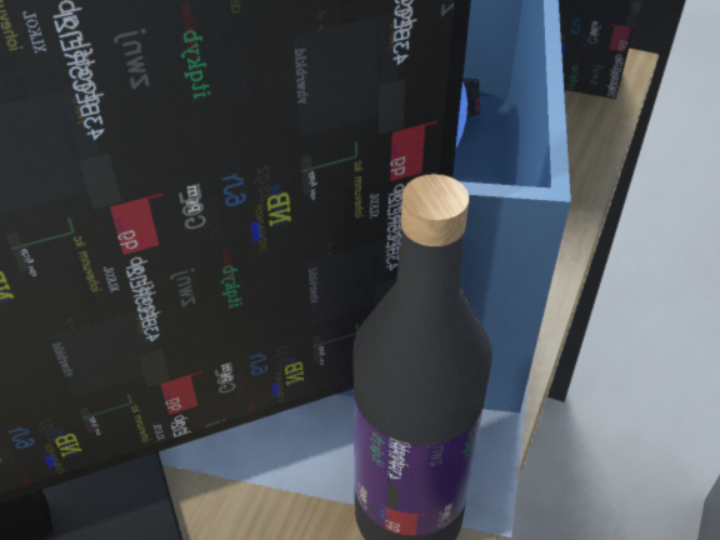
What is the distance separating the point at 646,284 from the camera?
6.187 feet

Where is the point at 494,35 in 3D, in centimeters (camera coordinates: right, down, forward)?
(13.2, -23.1, 89.3)

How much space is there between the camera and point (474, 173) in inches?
34.08

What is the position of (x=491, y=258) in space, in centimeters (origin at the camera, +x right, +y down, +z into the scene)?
(8.2, -0.7, 56.5)

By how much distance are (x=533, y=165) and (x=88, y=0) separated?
14.94 inches

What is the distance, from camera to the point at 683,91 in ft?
7.633

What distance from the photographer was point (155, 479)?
0.635 m

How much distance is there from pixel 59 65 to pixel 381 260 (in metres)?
0.224

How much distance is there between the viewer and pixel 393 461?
51.4 cm

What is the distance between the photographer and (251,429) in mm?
675

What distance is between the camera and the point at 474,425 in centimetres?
50.6

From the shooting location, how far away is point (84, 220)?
0.415 metres

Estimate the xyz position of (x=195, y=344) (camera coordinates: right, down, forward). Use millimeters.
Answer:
(-94, 43, 508)

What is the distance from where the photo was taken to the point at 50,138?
377 mm
